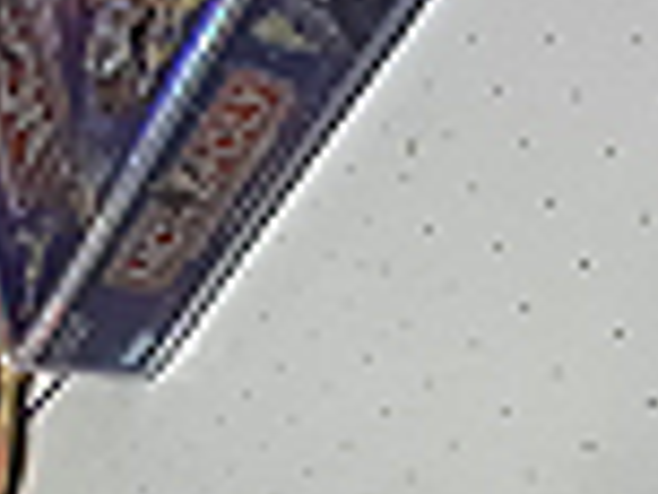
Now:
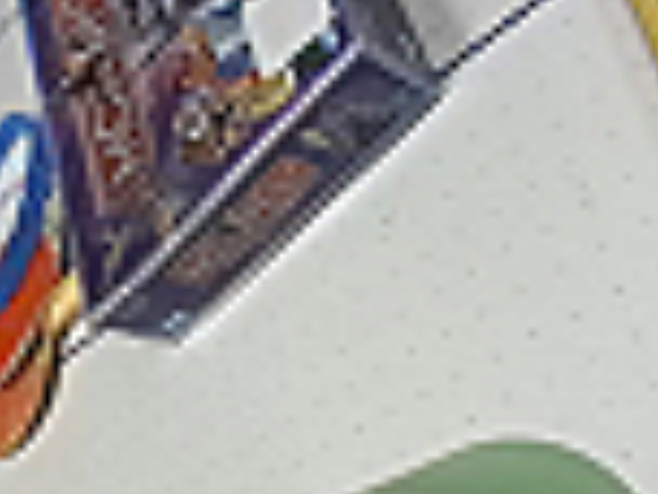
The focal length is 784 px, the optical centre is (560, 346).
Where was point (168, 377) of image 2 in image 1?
[147, 423]
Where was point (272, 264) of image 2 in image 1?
[258, 243]
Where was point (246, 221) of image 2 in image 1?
[201, 181]
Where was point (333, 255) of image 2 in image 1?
[337, 217]
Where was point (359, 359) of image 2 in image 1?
[395, 366]
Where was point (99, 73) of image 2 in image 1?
out of view
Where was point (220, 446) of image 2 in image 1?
out of view
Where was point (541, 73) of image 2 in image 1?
out of view
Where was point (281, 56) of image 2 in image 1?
out of view
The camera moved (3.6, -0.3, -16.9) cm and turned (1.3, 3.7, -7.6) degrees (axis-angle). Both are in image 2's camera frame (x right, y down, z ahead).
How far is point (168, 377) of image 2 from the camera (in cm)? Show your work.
In image 1: (147, 423)
Lens distortion: small
Without the rotation = (147, 423) rotated by (-1.3, -3.7, 7.6) degrees = (71, 383)
Parallax in x = 71 - 168 = -97 px
Pixels from centre = 71 - 560 = -489 px
Depth = (focal length × move right - pixels from centre × move ahead) / parallax = (784 × 3.6 - (-489) × (-16.9)) / (-97) = (2822.4 - 8264.1) / (-97) = -5441.7 / (-97) = 56.1 cm
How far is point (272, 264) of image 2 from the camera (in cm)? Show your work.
In image 1: (258, 243)
Lens distortion: small
Without the rotation = (258, 243) rotated by (-1.3, -3.7, 7.6) degrees = (215, 215)
Parallax in x = 215 - 272 = -57 px
Pixels from centre = 215 - 560 = -345 px
Depth = (focal length × move right - pixels from centre × move ahead) / parallax = (784 × 3.6 - (-345) × (-16.9)) / (-57) = (2822.4 - 5830.5) / (-57) = -3008.1 / (-57) = 52.8 cm
